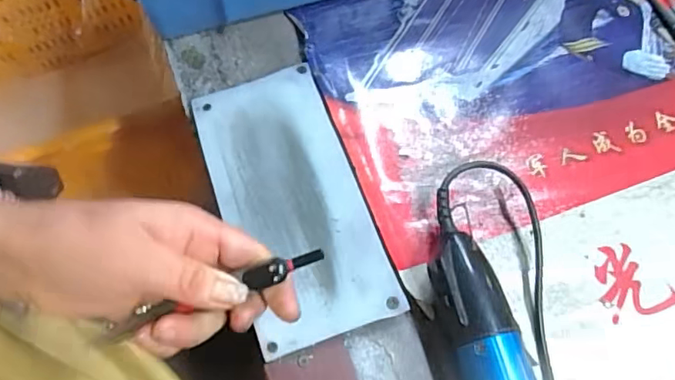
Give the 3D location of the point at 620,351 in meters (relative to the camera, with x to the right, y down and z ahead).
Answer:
(0.177, 0.101, 0.336)

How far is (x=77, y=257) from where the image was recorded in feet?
0.83

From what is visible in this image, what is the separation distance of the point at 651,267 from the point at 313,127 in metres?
0.25

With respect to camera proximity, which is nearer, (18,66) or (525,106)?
(525,106)

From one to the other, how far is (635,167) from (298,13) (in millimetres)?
283

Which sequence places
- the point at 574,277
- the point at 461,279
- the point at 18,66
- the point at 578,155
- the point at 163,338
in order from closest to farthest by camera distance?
1. the point at 163,338
2. the point at 461,279
3. the point at 574,277
4. the point at 578,155
5. the point at 18,66

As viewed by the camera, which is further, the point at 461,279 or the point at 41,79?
the point at 41,79

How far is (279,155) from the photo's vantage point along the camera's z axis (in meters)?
0.38

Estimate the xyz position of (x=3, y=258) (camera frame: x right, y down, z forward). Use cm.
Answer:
(-16.0, 3.3, 26.2)

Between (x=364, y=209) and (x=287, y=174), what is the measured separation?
0.192 ft

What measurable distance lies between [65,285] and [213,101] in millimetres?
179

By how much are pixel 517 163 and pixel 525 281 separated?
87 millimetres

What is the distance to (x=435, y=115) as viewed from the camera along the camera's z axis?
40.4 cm

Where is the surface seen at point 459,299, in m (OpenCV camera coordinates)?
(0.070, 0.063, 0.311)

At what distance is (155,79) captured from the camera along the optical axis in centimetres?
92.4

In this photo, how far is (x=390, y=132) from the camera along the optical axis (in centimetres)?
39.5

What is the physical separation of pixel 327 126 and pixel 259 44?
0.322 feet

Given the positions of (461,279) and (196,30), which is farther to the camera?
(196,30)

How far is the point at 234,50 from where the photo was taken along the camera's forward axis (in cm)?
42.7

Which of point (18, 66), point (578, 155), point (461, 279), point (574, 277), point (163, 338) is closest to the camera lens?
point (163, 338)

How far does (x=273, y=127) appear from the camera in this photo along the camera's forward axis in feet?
1.27

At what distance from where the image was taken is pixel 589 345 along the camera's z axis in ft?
1.11

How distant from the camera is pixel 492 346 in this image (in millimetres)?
298
